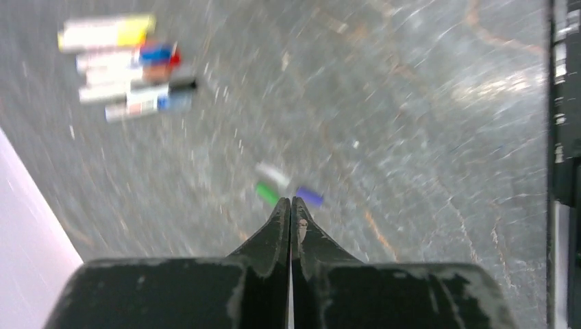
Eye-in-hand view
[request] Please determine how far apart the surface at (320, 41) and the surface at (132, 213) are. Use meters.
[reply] The surface at (320, 41) and the surface at (132, 213) are 0.375 meters apart.
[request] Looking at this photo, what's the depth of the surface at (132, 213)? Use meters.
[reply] The surface at (132, 213) is at a depth of 0.450 meters.
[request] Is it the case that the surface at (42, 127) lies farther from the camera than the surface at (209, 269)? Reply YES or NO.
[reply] YES
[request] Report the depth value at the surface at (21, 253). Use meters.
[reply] The camera depth at the surface at (21, 253) is 0.490 meters.
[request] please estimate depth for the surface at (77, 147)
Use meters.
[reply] The surface at (77, 147) lies at roughly 0.429 meters from the camera.
